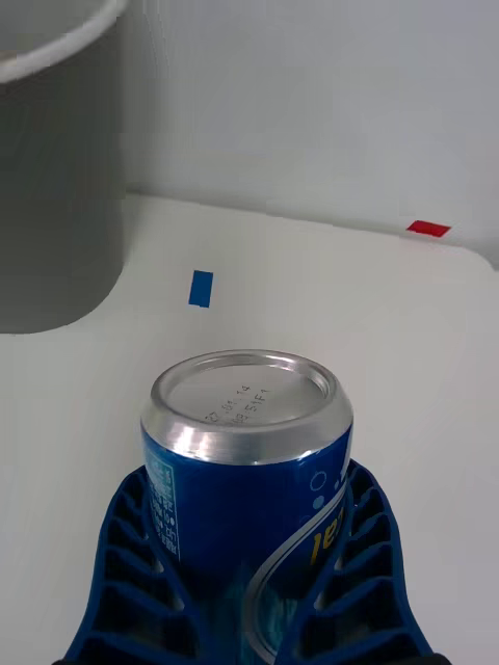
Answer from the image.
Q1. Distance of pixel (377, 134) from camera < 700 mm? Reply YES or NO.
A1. YES.

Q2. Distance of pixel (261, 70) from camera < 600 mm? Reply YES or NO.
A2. YES.

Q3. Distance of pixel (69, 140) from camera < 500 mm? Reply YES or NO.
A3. YES.

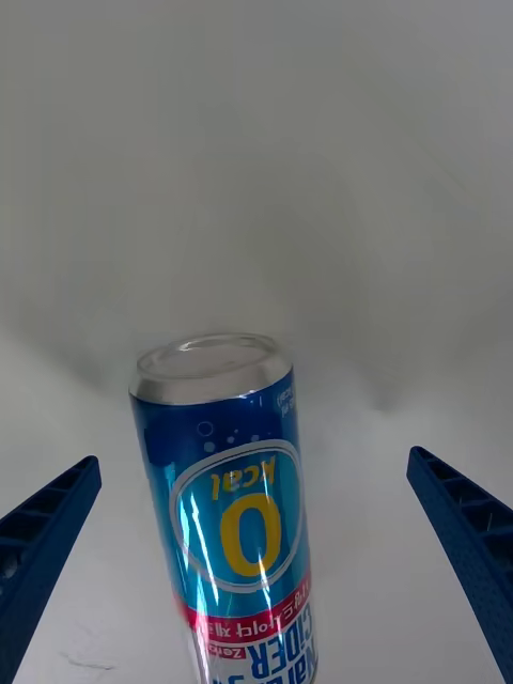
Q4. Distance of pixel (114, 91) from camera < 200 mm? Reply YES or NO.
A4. YES.

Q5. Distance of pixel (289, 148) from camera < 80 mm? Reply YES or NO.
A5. NO.

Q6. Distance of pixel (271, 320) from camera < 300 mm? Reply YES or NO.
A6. YES.

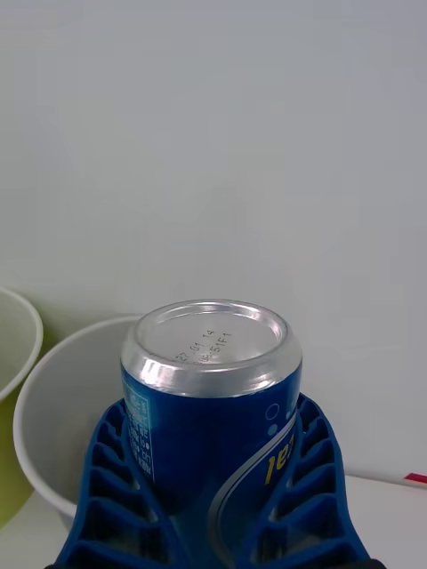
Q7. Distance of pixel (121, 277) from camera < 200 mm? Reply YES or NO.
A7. NO.

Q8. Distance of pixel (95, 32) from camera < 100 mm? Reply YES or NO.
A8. NO.

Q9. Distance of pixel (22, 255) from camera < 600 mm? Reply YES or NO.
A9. YES.

